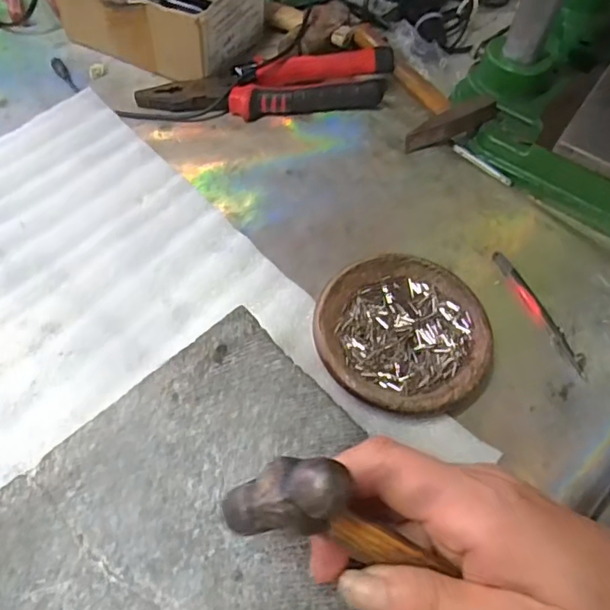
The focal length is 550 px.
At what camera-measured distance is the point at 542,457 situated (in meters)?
0.329

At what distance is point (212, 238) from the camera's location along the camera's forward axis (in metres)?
0.400

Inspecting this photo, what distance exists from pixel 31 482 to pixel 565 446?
0.962ft

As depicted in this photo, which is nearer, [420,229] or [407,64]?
[420,229]

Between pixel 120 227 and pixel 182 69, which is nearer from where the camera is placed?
pixel 120 227

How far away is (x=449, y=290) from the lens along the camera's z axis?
377mm

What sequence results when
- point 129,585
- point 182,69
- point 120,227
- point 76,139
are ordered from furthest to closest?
point 182,69 → point 76,139 → point 120,227 → point 129,585

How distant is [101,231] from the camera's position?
0.397m

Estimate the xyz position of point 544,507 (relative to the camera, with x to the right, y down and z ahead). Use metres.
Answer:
(0.078, 0.066, 0.179)

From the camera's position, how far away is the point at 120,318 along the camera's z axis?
35.7cm

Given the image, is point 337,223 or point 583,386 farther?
point 337,223

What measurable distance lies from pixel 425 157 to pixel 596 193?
5.52 inches

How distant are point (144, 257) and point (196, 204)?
0.061 metres

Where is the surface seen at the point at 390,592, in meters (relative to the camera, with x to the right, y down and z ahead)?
(0.029, 0.096, 0.184)

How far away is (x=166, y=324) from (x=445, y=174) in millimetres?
261

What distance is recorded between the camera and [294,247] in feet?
1.328

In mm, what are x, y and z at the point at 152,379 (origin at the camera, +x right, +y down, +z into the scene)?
(-75, 37, 272)

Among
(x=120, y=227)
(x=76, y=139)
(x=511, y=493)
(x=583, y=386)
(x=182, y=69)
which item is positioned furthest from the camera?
(x=182, y=69)

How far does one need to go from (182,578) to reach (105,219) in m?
0.267

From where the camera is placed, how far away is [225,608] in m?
0.221

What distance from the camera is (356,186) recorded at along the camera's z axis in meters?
0.441

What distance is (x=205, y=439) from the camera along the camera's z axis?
0.844 ft

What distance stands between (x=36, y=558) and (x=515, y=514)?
187mm
